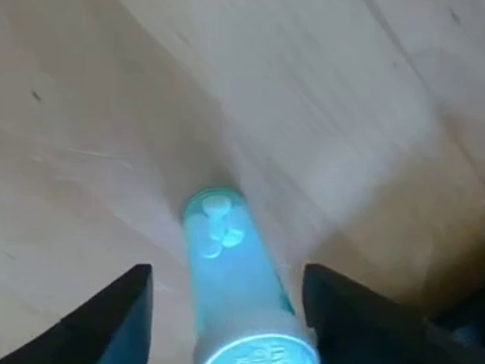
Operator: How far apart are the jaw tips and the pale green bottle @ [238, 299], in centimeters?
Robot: 0.8
